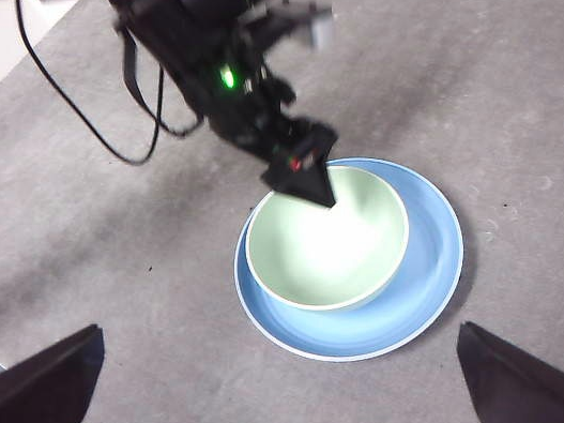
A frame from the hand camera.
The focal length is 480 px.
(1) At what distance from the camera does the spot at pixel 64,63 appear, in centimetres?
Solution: 75.7
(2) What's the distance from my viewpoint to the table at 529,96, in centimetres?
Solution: 47.9
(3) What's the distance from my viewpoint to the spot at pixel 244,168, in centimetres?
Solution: 53.4
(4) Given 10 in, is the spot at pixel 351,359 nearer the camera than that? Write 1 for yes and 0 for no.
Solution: 0
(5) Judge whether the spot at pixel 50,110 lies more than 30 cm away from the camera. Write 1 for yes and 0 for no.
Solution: 1
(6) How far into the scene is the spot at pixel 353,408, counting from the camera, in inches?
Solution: 14.6
